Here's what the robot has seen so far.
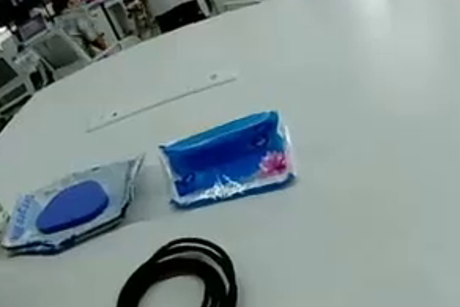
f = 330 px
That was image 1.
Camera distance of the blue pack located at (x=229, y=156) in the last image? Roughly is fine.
The blue pack located at (x=229, y=156) in the last image has a depth from the camera of 35 cm.
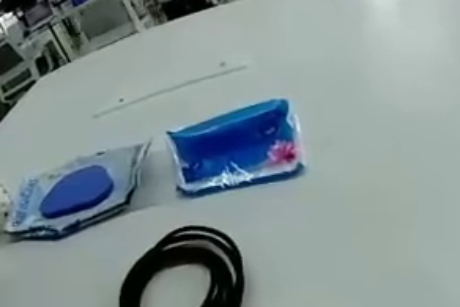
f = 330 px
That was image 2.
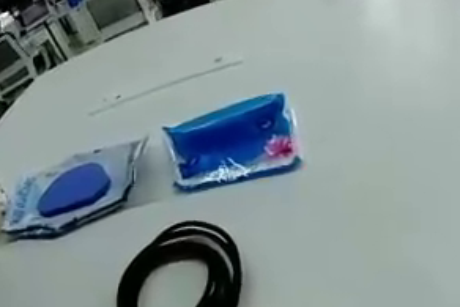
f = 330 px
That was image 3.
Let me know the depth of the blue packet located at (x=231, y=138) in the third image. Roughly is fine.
Measured from the camera, the blue packet located at (x=231, y=138) in the third image is 34 cm away.
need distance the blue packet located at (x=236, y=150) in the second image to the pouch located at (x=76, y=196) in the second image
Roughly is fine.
The 3D distance between the blue packet located at (x=236, y=150) in the second image and the pouch located at (x=76, y=196) in the second image comes to 20 cm.
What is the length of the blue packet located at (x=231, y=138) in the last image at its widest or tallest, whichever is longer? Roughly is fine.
From one end to the other, the blue packet located at (x=231, y=138) in the last image is roughly 13 cm.
